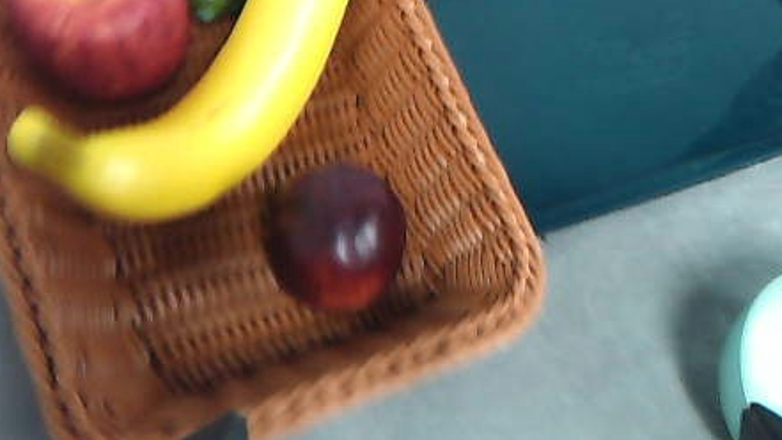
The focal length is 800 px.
In distance from the camera, the dark green tray @ [633, 66] compared with the red apple is farther.
the dark green tray @ [633, 66] is the destination; in depth from the camera, the dark maroon plum goes farther
The horizontal direction the dark green tray @ [633, 66] must move in the image to reach the yellow banana is left.
If the dark maroon plum were picked up and set down at the yellow banana, it would have traveled across the image to the left.
The side of the image the dark maroon plum must move toward to reach the brown wicker basket @ [484, 212] is the right.
The direction the red apple must move sideways to be horizontally centred in the image is right.
Toward the dark maroon plum, the red apple must move in the image in this vertical direction: down.
The red apple is the target; the vertical direction the yellow banana needs to travel in the image is up.
